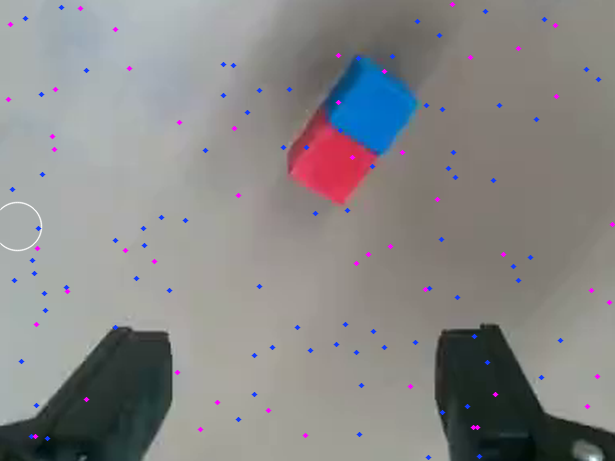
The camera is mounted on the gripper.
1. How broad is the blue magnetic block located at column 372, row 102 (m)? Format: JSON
{"estimate_m": 0.043}
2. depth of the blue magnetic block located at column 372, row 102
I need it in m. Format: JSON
{"estimate_m": 0.324}
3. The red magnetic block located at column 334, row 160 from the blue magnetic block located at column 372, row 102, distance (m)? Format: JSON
{"estimate_m": 0.037}
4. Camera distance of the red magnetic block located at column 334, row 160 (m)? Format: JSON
{"estimate_m": 0.332}
